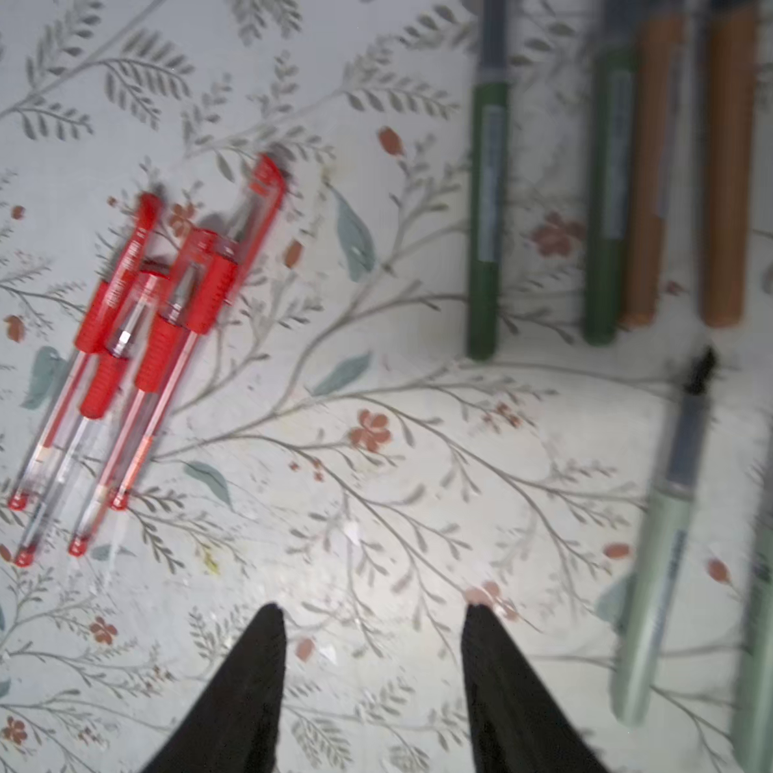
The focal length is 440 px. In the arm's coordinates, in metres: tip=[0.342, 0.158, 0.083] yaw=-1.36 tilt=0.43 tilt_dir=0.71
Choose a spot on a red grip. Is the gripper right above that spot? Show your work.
Red grip: at (110, 366)
Going straight down, the gripper lands at: (423, 509)
Offset right in the image ≈ -0.126 m
Offset up in the image ≈ 0.048 m
Image right, in the arm's axes = (cos(yaw), sin(yaw)) = (cos(-1.36), sin(-1.36)) = (0.209, -0.978)
Image up, in the arm's axes = (-sin(yaw), cos(yaw)) = (0.978, 0.209)
Move = offset right · image right + offset up · image up = -0.126 · (0.209, -0.978) + 0.048 · (0.978, 0.209) = (0.021, 0.133) m
Goal = tip + move = (0.342, 0.158) + (0.021, 0.133) = (0.363, 0.291) m
Length of the move = √(0.021² + 0.133²) = 0.135 m
Lined up (within 0.02 m)? 0.135 ≥ 0.02, so no
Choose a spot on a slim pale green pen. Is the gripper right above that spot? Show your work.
Slim pale green pen: at (669, 505)
Going straight down, the gripper lands at: (423, 509)
Offset right in the image ≈ 0.079 m
Offset up in the image ≈ 0.012 m
Image right, in the arm's axes = (cos(yaw), sin(yaw)) = (cos(-1.36), sin(-1.36)) = (0.209, -0.978)
Image up, in the arm's axes = (-sin(yaw), cos(yaw)) = (0.978, 0.209)
Move = offset right · image right + offset up · image up = 0.079 · (0.209, -0.978) + 0.012 · (0.978, 0.209) = (0.028, -0.075) m
Goal = tip + move = (0.342, 0.158) + (0.028, -0.075) = (0.370, 0.083) m
Length of the move = √(0.028² + (-0.075)²) = 0.080 m
Lined up (within 0.02 m)? 0.080 ≥ 0.02, so no
